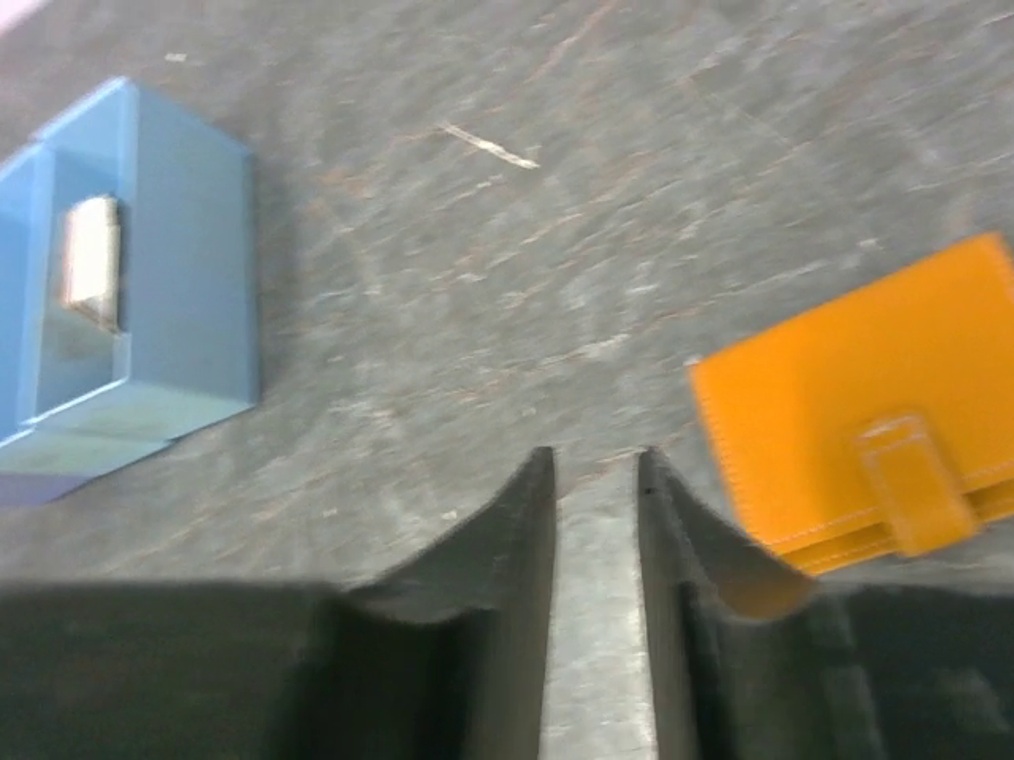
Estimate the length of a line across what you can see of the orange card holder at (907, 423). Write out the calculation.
Actual size ≈ 7.9 cm
Opposite edges: (846, 295), (956, 541)
Apparent size = √((956 - 846)² + (541 - 295)²) = 269 px
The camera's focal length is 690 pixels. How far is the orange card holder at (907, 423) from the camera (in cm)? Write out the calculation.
Depth = focal length × actual size / apparent size = 690 × 7.9 / 269 = 20.3 cm
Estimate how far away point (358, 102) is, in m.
0.372
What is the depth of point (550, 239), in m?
0.294
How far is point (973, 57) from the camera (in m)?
0.228
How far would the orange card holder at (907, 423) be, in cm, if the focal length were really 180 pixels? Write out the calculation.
Depth = focal length × actual size / apparent size = 180 × 7.9 / 269 = 5.3 cm
